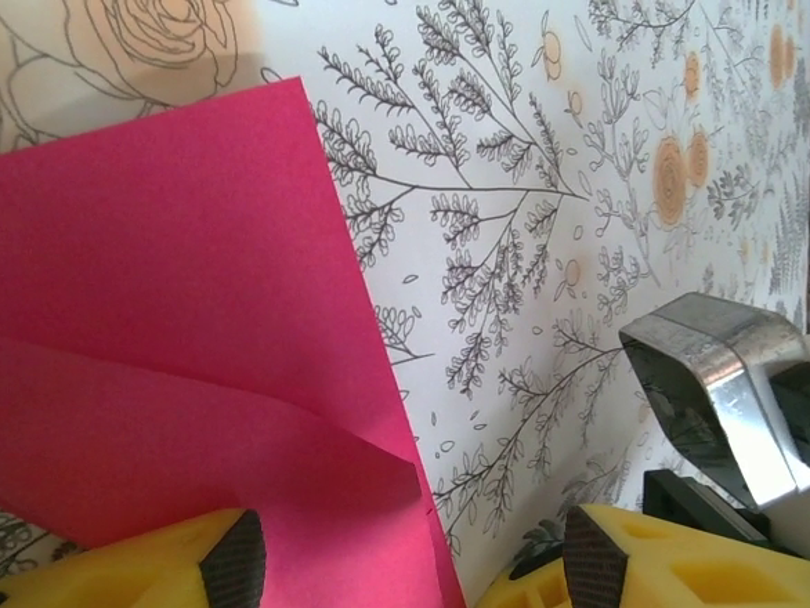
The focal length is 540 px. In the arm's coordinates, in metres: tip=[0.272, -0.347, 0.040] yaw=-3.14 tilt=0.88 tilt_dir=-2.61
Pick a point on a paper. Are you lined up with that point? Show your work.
Paper: at (172, 353)
Going straight down, the gripper lands at: (337, 500)
Offset right in the image ≈ -0.032 m
Offset up in the image ≈ 0.032 m
Image right, in the arm's axes = (cos(yaw), sin(yaw)) = (cos(-3.14), sin(-3.14)) = (-1.000, -0.002)
Image up, in the arm's axes = (-sin(yaw), cos(yaw)) = (0.002, -1.000)
Move = offset right × image right + offset up × image up = -0.032 × (-1.000, -0.002) + 0.032 × (0.002, -1.000) = (0.032, -0.032) m
Target = tip + move = (0.272, -0.347) + (0.032, -0.032) = (0.304, -0.379) m
Distance to move = √(0.032² + (-0.032)²) = 0.045 m
Lined up (within 0.02 m)? 0.045 ≥ 0.02, so no
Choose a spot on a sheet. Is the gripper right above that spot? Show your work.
Sheet: at (553, 169)
Going straight down, the gripper lands at: (337, 500)
Offset right in the image ≈ 0.088 m
Offset up in the image ≈ 0.081 m
Image right, in the arm's axes = (cos(yaw), sin(yaw)) = (cos(-3.14), sin(-3.14)) = (-1.000, -0.002)
Image up, in the arm's axes = (-sin(yaw), cos(yaw)) = (0.002, -1.000)
Move = offset right × image right + offset up × image up = 0.088 × (-1.000, -0.002) + 0.081 × (0.002, -1.000) = (-0.088, -0.081) m
Target = tip + move = (0.272, -0.347) + (-0.088, -0.081) = (0.184, -0.428) m
Distance to move = √((-0.088)² + (-0.081)²) = 0.120 m
Lined up (within 0.02 m)? 0.120 ≥ 0.02, so no
